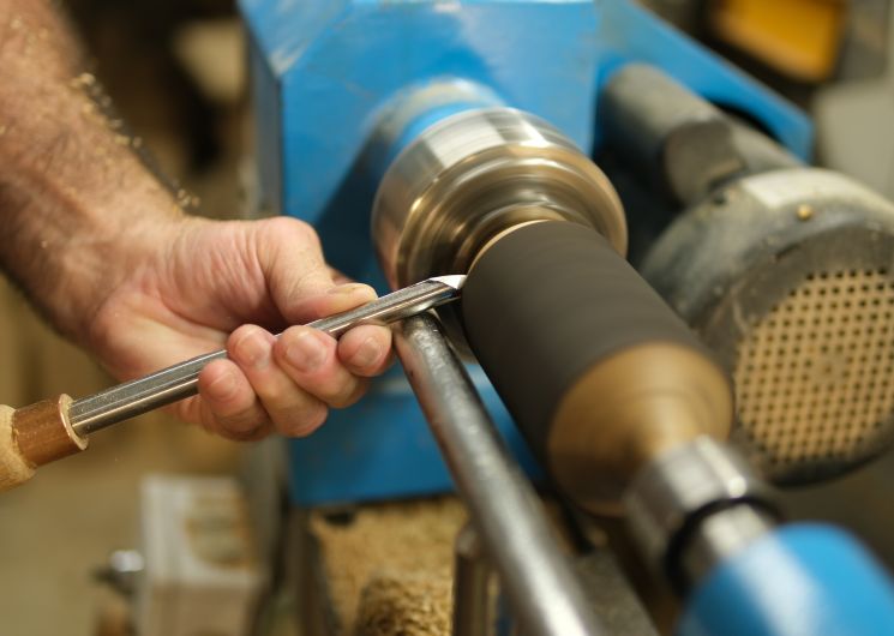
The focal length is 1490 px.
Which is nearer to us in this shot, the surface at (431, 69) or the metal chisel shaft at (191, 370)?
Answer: metal chisel shaft at (191, 370)
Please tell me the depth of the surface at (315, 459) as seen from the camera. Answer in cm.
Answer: 81.7
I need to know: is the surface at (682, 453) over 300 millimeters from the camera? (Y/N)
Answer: Y
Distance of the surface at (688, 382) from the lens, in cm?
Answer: 54.8
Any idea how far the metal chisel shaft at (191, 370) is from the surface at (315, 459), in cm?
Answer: 19.6
